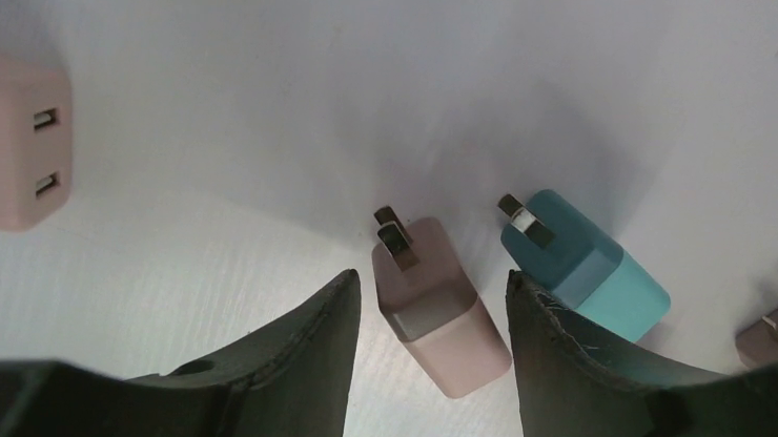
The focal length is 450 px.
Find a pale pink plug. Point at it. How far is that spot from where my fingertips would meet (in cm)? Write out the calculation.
Where the fingertips would meet: at (432, 279), depth ≈ 14.9 cm
Pale pink plug: at (31, 123), depth ≈ 11.0 cm
Ahead = object depth - fingertip depth = 11.0 - 14.9 = -3.9 cm
Right of the fingertips ≈ -9.8 cm
Down from the fingertips ≈ -4.3 cm
Total distance = √(ahead² + right² + down²) = √((-3.9)² + (-9.8)² + (-4.3)²) = 11.4 cm
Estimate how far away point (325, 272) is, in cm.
16.1
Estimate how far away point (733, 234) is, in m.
0.189
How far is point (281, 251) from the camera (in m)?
0.154
